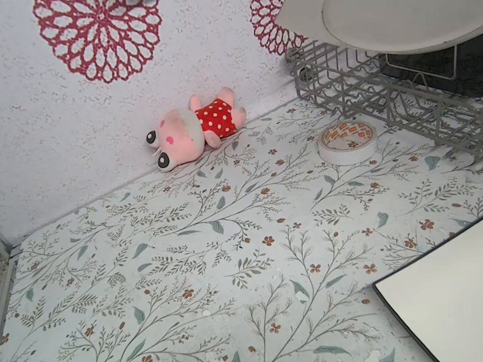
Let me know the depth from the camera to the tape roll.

52.7 cm

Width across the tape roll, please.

9.4 cm

